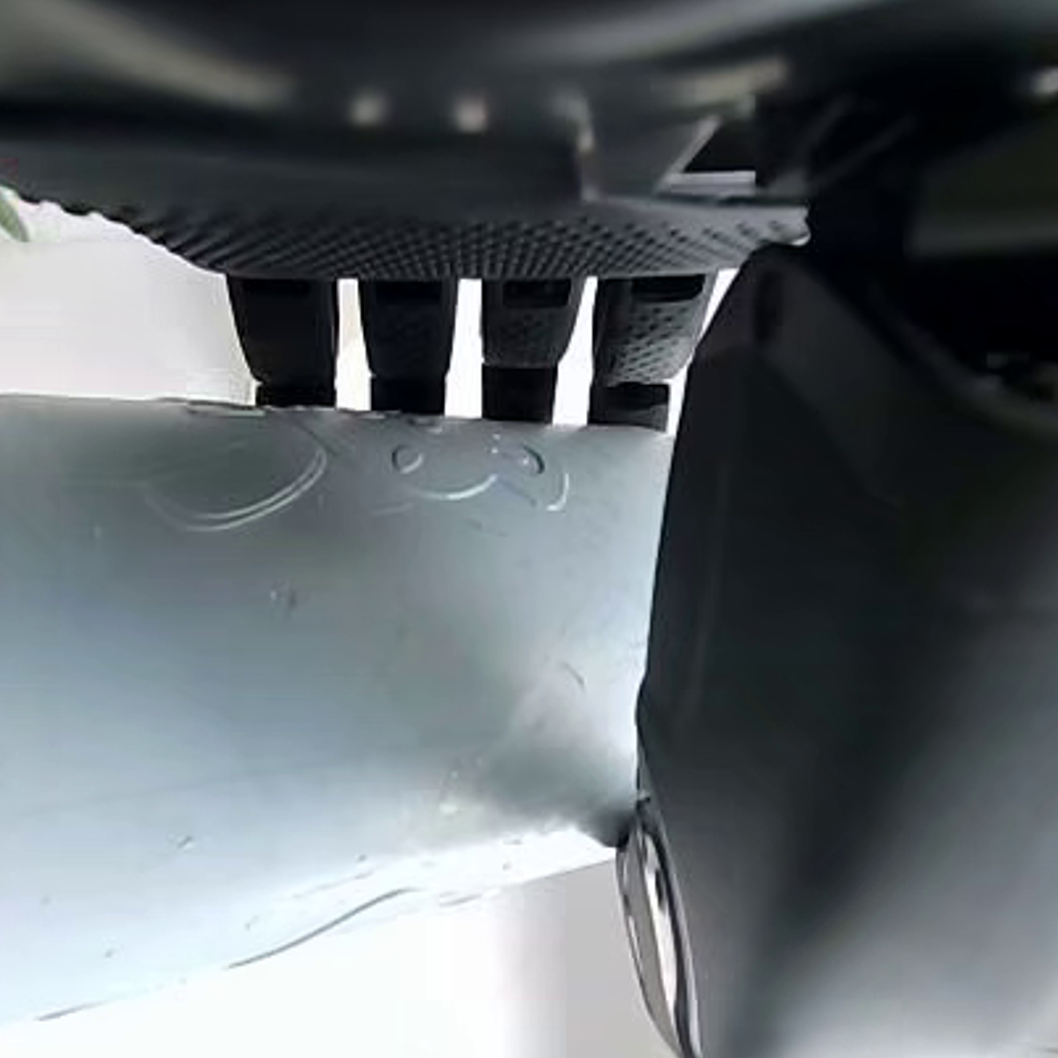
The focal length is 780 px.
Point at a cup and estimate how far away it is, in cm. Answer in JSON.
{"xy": [267, 688], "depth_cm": 7.9}
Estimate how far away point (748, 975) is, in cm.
6.7
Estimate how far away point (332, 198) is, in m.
0.063
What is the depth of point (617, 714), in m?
0.095
